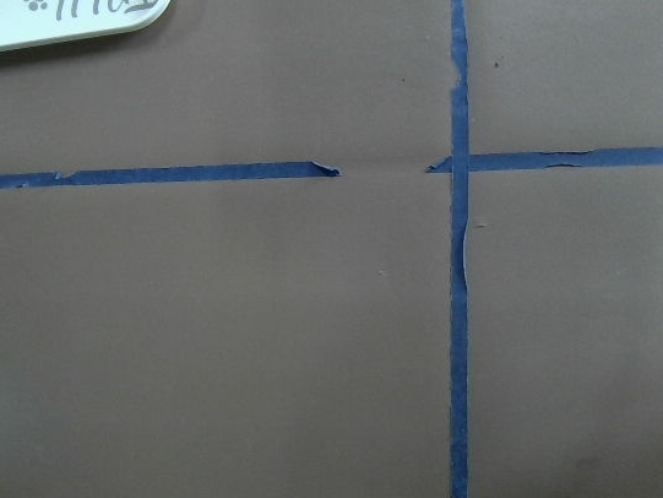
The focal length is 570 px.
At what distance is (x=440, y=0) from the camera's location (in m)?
0.343

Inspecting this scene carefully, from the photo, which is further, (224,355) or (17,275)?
(17,275)

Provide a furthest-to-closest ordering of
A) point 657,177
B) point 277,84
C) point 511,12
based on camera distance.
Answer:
point 277,84, point 511,12, point 657,177

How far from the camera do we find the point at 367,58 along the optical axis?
35.2cm

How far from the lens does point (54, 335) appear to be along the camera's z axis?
0.389 metres

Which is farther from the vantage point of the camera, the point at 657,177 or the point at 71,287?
the point at 71,287

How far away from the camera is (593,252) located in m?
0.316

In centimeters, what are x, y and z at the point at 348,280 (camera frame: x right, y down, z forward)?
(1.1, 1.9, 34.7)

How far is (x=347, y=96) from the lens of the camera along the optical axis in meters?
0.353

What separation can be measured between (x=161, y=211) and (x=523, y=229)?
0.229 metres

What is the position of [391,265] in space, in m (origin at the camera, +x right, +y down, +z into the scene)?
(0.036, 0.010, 0.342)

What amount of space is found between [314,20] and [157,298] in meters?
0.205

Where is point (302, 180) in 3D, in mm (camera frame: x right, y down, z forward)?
(-18, -43, 357)

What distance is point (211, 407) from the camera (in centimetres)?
36.2

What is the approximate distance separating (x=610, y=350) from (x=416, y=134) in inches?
6.57

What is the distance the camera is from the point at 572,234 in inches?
12.57

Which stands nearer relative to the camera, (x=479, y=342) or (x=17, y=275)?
(x=479, y=342)

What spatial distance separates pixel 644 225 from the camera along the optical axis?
311mm

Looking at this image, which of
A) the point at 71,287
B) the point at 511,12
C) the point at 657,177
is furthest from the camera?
the point at 71,287

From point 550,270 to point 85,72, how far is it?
0.331m

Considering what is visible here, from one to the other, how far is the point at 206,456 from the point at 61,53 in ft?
0.953

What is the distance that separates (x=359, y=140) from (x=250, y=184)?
7.5cm

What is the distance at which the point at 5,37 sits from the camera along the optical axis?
40.5 cm
